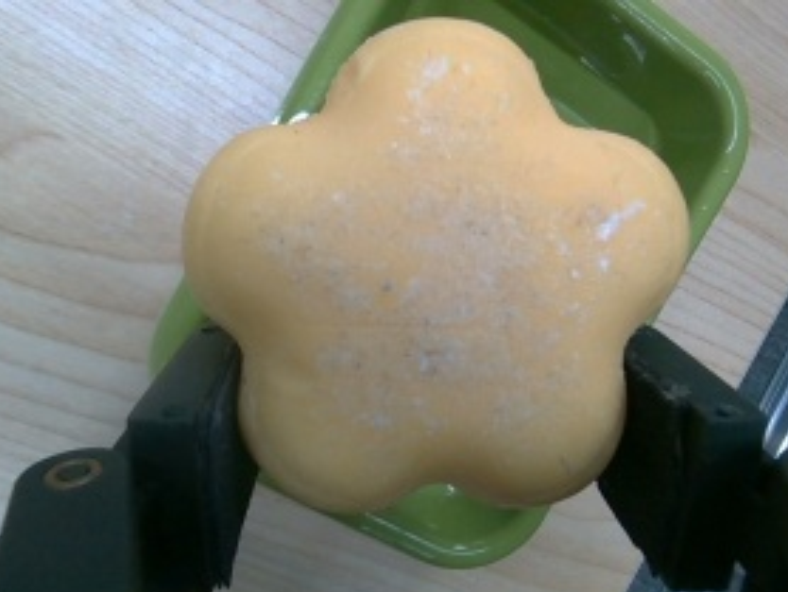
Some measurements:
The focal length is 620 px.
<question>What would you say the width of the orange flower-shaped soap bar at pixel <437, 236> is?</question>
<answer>5.9 centimeters</answer>
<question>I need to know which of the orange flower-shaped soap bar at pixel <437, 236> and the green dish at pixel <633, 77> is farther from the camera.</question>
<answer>the green dish</answer>
